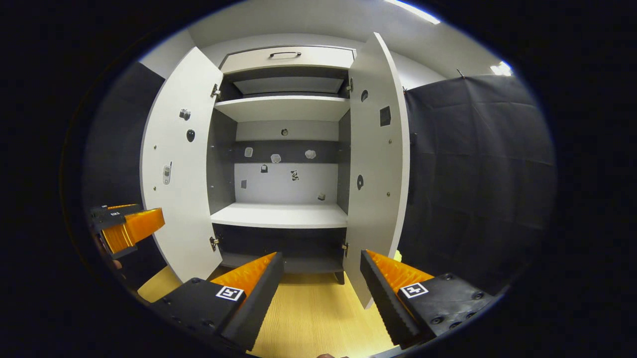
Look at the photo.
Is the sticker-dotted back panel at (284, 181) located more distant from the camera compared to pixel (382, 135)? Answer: yes
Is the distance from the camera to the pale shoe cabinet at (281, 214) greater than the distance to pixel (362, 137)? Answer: yes
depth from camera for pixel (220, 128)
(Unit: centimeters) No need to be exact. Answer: 50 centimeters
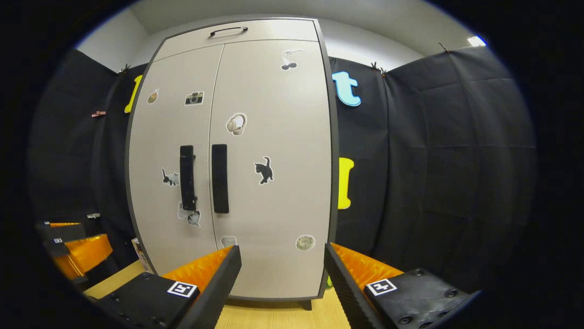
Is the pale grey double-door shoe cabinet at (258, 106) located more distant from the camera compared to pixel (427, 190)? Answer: no
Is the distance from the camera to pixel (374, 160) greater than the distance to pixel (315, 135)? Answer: yes
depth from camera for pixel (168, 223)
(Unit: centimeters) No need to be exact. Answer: 32 centimeters
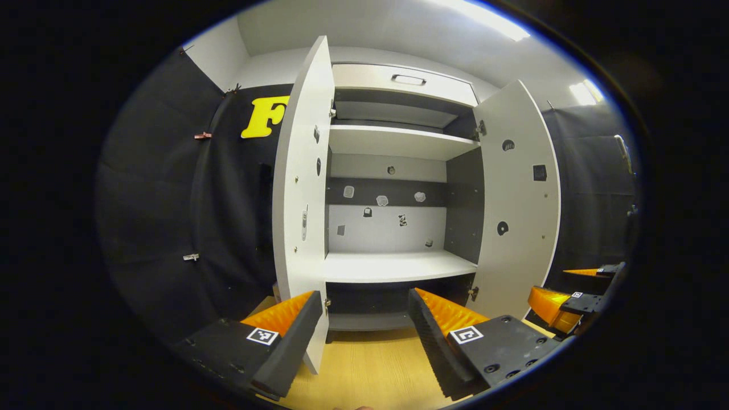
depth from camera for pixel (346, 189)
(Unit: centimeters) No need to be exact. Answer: 20 centimeters
